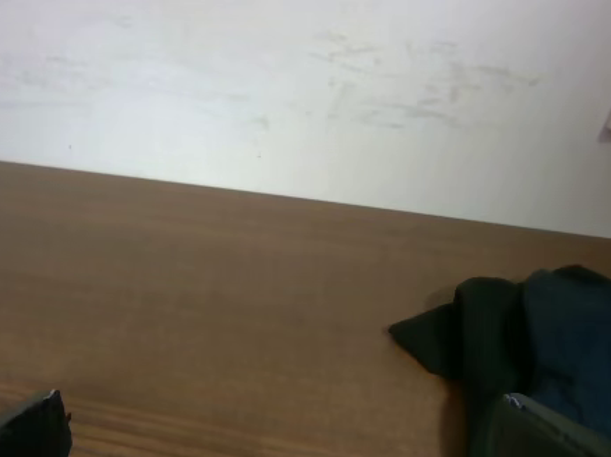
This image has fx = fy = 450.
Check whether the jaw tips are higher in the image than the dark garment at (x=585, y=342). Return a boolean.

false

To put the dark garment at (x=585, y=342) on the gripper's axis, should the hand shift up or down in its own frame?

down

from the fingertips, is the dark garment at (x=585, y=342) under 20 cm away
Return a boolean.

false

